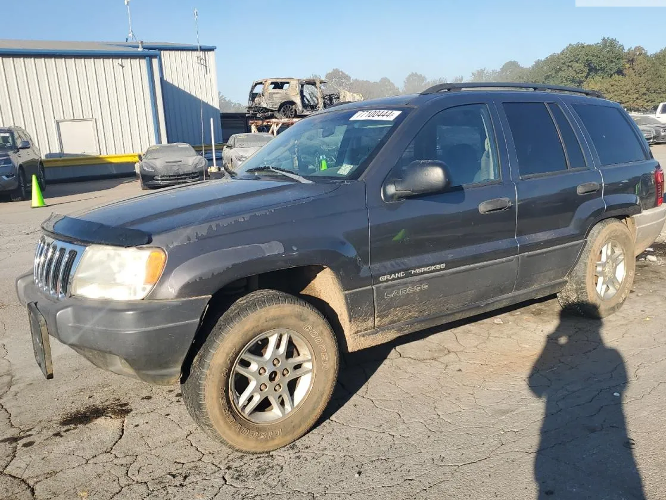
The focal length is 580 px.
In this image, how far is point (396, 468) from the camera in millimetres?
2852

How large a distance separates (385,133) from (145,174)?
534 inches

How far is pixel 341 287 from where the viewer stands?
10.6 ft

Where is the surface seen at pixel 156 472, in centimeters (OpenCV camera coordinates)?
(-89, 112, 288)

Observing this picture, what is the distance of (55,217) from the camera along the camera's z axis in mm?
3558

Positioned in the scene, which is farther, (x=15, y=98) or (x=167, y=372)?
(x=15, y=98)

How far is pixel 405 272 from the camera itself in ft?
11.4

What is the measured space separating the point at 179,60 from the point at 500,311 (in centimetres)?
2490

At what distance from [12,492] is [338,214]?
2107 mm

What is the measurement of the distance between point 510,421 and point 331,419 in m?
1.02

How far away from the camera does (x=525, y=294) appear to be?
4250 millimetres

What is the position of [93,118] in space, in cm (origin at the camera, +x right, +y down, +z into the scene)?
(-923, -508, 2245)

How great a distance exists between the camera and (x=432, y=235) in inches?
140

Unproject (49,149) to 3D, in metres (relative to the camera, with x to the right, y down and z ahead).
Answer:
(-10.72, -3.77, 21.94)

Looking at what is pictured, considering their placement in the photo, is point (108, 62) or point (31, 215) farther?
point (108, 62)

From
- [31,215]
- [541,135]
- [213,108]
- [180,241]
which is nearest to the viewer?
[180,241]

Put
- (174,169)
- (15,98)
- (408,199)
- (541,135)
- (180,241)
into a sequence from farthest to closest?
(15,98)
(174,169)
(541,135)
(408,199)
(180,241)

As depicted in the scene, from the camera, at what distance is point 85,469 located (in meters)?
2.91

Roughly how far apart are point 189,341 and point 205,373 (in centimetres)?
19

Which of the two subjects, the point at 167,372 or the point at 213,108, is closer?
the point at 167,372

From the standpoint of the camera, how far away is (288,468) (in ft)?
9.53

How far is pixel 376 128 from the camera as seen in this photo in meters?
3.76

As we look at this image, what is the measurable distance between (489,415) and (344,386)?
0.95 meters
